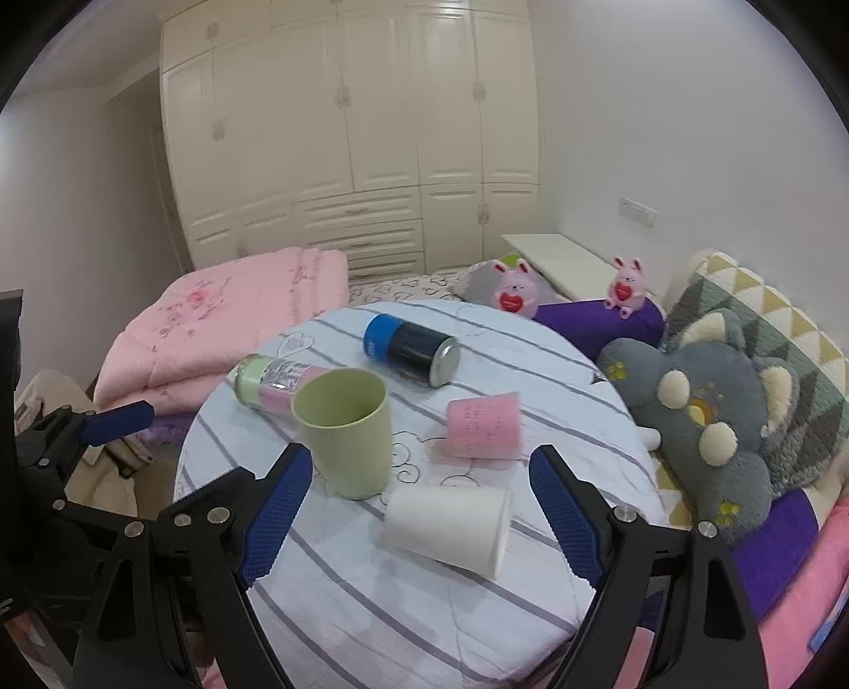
Question: If a robot cleared objects in order of distance from the camera, nearest first, would the green cup at x=340, y=410 be cleared before the white paper cup at x=461, y=527?
Answer: no

Question: If the green cup at x=340, y=410 stays put and the pink cup at x=484, y=426 is nudged sideways toward it, is the pink cup at x=484, y=426 nudged right or left?
Answer: left

Question: Comparing closeness to the camera, which of these claims is accurate: the white paper cup at x=461, y=527 is nearer or the green cup at x=340, y=410 is nearer?
Answer: the white paper cup is nearer

Question: If a plate must go to the right of both the pink cup at x=484, y=426 and the green cup at x=340, y=410 in the image, which one must it go beside, the green cup at x=340, y=410 or the pink cup at x=484, y=426?
Answer: the pink cup

